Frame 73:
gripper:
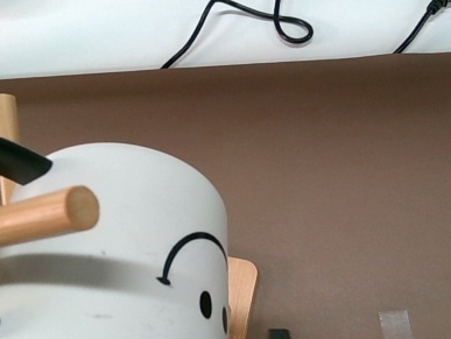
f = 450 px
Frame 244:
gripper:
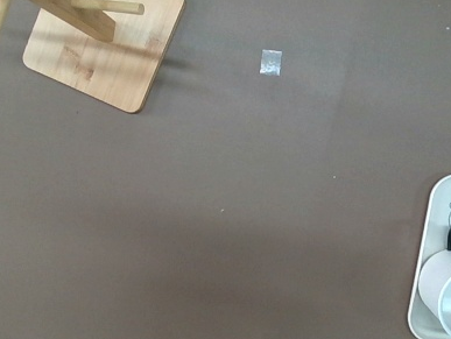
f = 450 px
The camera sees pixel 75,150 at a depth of 57.9 cm.
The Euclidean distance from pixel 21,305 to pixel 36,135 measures 22.7 cm.
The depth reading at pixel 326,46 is 55.0 cm.
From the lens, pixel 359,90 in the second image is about 55.0 cm away.
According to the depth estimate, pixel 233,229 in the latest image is 57.1 cm from the camera.
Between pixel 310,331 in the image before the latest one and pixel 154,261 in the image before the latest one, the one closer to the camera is pixel 154,261 in the image before the latest one.
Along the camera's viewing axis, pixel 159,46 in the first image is 55.4 cm out.
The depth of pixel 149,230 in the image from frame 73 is 14.1 cm.
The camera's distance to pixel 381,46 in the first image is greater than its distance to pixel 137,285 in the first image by 37.9 cm.
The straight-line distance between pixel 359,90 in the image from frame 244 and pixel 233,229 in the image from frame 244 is 23.1 cm.
